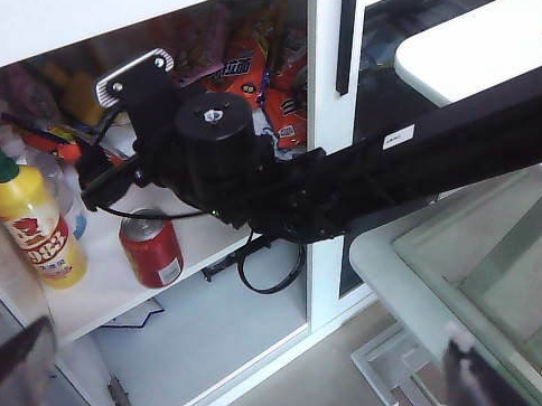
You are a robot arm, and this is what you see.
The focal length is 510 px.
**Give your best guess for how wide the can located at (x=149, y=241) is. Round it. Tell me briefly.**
0.06 metres

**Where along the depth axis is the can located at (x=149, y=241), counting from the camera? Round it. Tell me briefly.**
Close to 0.63 metres.

